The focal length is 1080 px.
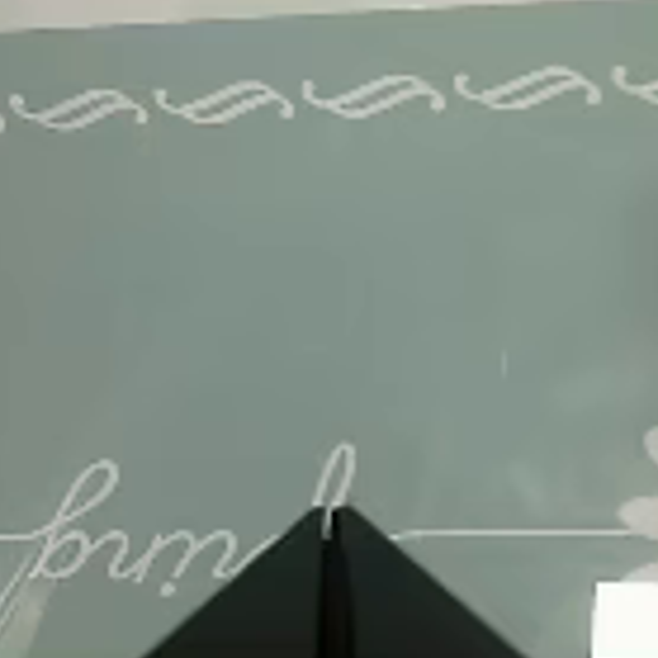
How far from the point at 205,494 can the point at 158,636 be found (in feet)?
0.167

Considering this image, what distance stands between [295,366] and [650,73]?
11.6cm

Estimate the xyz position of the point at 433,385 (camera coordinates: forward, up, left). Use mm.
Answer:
(289, -15, -28)

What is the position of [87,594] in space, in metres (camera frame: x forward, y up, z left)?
(0.319, -0.078, 0.071)

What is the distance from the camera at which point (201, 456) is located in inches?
11.89

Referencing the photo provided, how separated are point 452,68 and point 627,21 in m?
0.042

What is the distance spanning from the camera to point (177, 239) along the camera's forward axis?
0.928 ft

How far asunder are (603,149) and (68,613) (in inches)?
7.93

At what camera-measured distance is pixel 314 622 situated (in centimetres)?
15.4

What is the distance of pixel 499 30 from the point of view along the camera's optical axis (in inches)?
10.22

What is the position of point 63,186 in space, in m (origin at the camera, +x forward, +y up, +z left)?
(0.281, 0.037, 0.069)

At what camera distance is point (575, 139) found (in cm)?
26.7

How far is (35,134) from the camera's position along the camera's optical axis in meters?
0.277

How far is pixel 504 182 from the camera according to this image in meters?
0.271

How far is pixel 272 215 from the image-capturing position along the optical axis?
279 millimetres

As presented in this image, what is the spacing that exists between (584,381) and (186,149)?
119mm

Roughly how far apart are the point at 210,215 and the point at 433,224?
2.26 inches

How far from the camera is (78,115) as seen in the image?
0.274 m
